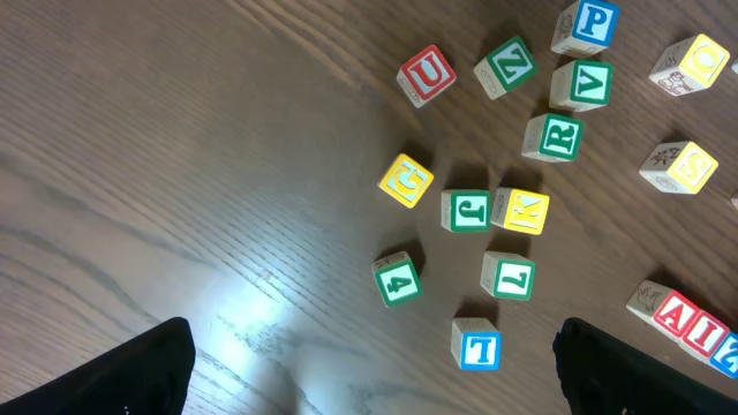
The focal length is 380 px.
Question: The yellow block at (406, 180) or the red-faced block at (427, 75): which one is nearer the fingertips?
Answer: The closer one is the yellow block.

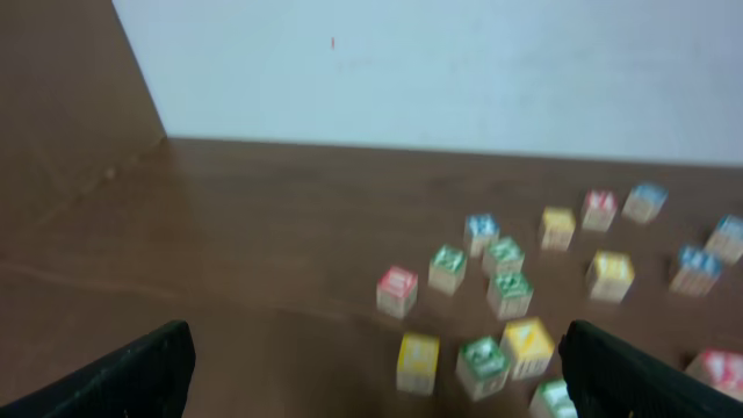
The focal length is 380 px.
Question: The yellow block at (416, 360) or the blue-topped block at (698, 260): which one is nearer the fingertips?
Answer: The closer one is the yellow block.

